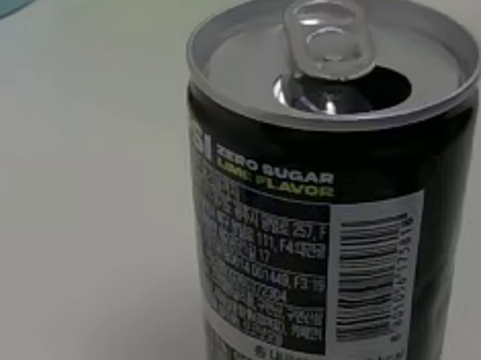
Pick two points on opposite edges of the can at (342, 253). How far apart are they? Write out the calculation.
Physical size ≈ 4.8 cm
Edges: (199, 253), (453, 253)
Size in pixels = 453 − 199 = 254 px
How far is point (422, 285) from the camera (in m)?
0.147
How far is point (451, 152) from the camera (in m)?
0.135
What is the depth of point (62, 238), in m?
0.264
